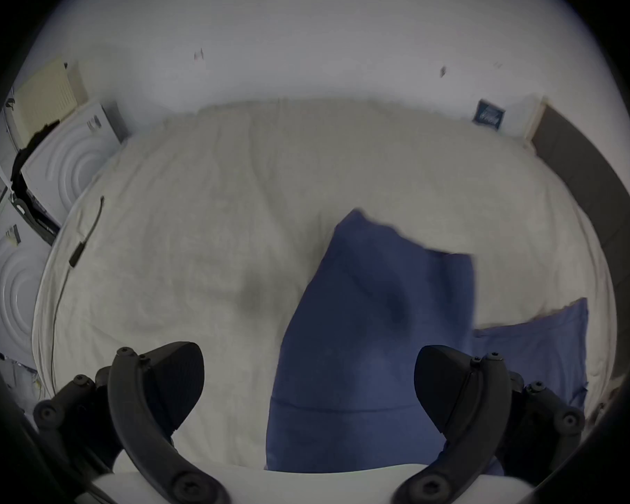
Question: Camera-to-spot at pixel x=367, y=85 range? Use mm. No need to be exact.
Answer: Around 573mm.

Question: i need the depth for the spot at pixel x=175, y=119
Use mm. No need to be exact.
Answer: Somewhere near 533mm.

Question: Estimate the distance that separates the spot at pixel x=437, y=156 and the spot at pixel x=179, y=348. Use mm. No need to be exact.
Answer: I get 473mm.

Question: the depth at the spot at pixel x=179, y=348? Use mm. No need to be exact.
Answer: Somewhere near 63mm.

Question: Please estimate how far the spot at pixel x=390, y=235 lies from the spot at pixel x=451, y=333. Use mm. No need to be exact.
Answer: Roughly 122mm.

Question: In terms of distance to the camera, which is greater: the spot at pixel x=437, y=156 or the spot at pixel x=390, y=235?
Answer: Looks like the spot at pixel x=437, y=156.

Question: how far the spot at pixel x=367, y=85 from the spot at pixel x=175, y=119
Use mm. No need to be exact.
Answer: approx 766mm

